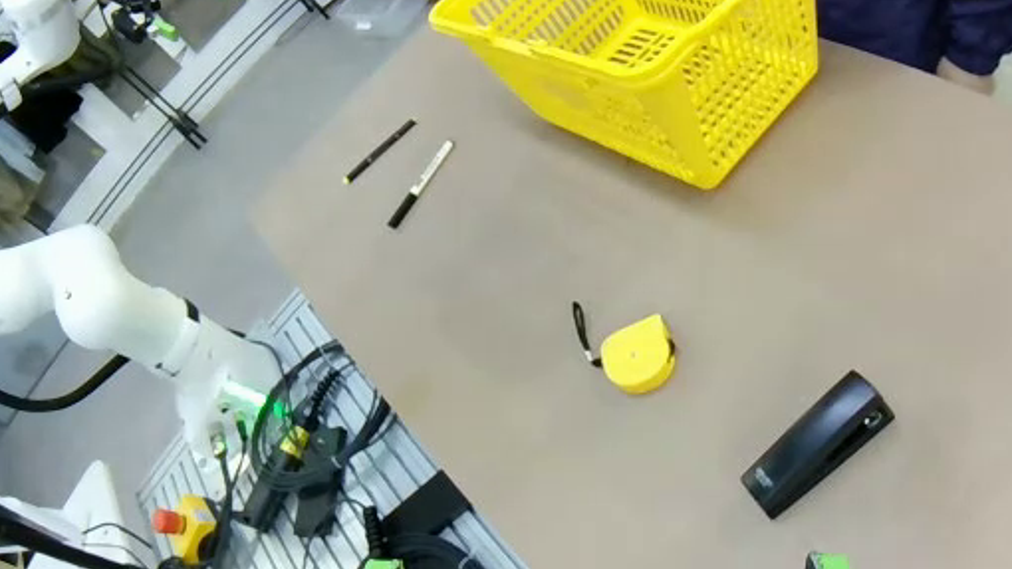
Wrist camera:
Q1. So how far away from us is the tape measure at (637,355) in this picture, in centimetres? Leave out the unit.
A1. 59.2

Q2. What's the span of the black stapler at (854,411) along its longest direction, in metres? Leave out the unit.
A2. 0.110

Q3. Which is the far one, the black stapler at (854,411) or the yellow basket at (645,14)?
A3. yellow basket

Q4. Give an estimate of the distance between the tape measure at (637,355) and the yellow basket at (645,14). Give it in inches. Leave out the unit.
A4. 18.9

